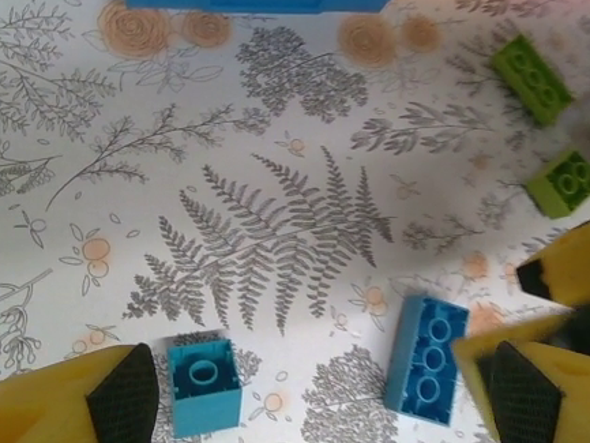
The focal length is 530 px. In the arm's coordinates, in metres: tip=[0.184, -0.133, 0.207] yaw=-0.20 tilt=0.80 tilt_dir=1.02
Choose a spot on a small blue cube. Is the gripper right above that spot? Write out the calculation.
Small blue cube: pixel (205, 385)
Where the gripper would land: (200, 345)
Offset right in the image ≈ 0.002 m
Offset up in the image ≈ -0.018 m
Image right, in the arm's axes = (cos(yaw), sin(yaw)) = (cos(-0.20), sin(-0.20)) = (0.980, -0.199)
Image up, in the arm's axes = (-sin(yaw), cos(yaw)) = (0.199, 0.980)
Move = offset right · image right + offset up · image up = 0.002 · (0.980, -0.199) + (-0.018) · (0.199, 0.980) = (-0.002, -0.018) m
New position = tip + move = (0.184, -0.133) + (-0.002, -0.018) = (0.182, -0.151) m
Length of the move = √((-0.002)² + (-0.018)²) = 0.018 m
Lined up (within 0.02 m)? 0.018 < 0.02, so yes
